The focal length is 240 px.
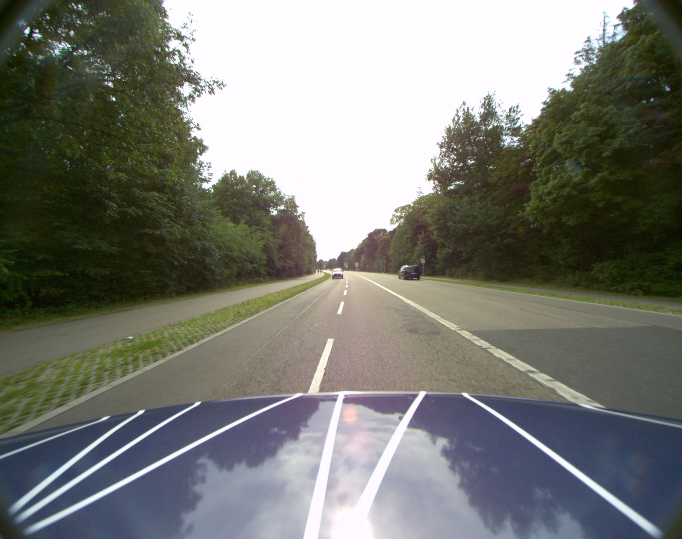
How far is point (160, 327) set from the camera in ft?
24.3

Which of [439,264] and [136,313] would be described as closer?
[136,313]

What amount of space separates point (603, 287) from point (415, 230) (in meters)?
37.0

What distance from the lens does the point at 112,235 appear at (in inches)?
447

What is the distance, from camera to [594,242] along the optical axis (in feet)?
47.0

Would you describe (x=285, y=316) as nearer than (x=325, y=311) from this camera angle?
Yes

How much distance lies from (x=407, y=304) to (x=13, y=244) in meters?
14.7

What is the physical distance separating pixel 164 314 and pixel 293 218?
121 ft

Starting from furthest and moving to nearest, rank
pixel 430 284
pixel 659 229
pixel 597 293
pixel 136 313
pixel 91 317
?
pixel 430 284
pixel 597 293
pixel 659 229
pixel 136 313
pixel 91 317

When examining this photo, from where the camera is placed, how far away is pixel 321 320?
8.04 m

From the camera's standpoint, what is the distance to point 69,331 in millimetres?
6973

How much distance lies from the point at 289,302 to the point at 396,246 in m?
51.0

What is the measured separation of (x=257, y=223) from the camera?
116ft

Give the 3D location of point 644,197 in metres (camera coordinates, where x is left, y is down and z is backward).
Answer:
(-14.37, -3.53, -11.39)

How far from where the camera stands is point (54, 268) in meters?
9.46

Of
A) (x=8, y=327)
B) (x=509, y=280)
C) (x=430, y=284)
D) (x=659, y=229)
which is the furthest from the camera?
(x=509, y=280)

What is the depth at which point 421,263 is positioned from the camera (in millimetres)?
44117

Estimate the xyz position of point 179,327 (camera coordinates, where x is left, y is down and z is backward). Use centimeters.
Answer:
(497, 168, -730)

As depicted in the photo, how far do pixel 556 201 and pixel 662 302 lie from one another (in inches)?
248

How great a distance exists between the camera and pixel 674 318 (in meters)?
6.54

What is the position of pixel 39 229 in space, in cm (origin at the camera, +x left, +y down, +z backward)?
(1366, -190, -1080)

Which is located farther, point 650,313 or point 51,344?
point 650,313

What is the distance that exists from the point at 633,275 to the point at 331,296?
15.5 m
